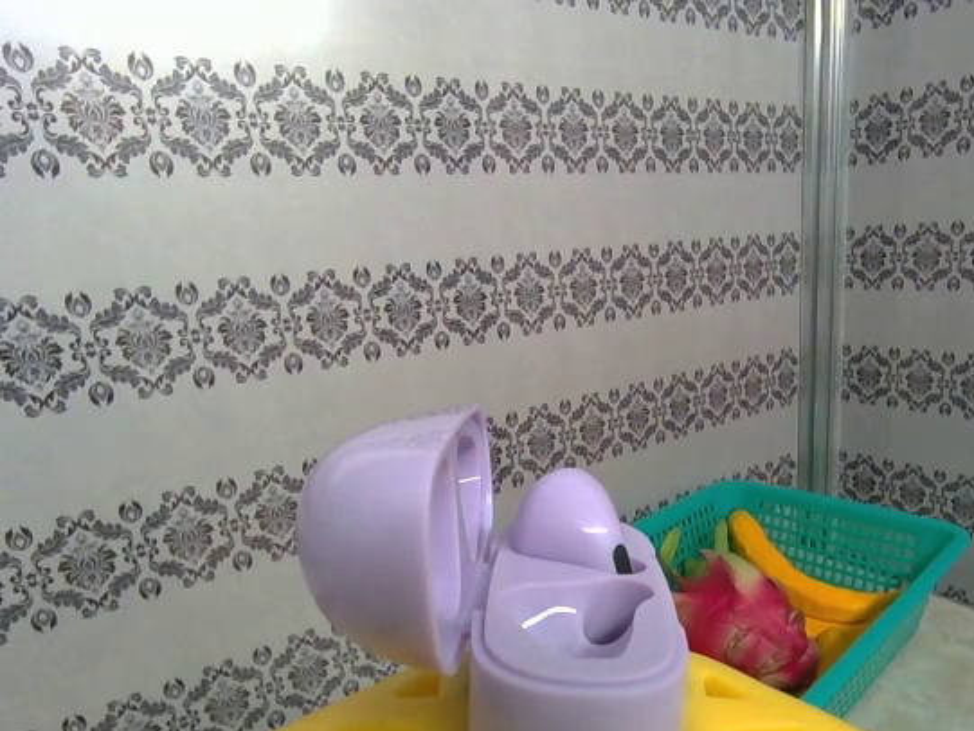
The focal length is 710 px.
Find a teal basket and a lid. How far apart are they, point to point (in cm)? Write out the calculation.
Teal basket: pixel (850, 544), depth ≈ 70.1 cm
Lid: pixel (393, 530), depth ≈ 6.4 cm
Offset in the image plane ≈ 31.5 cm
Depth offset = 70.1 − 6.4 = 63.7 cm
Total distance = √(offset in the image plane² + depth offset²) = √(31.5² + 63.7²) = 71.1 cm
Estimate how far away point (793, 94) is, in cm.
77.8
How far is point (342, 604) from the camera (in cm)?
6.7
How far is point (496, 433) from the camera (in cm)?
62.3
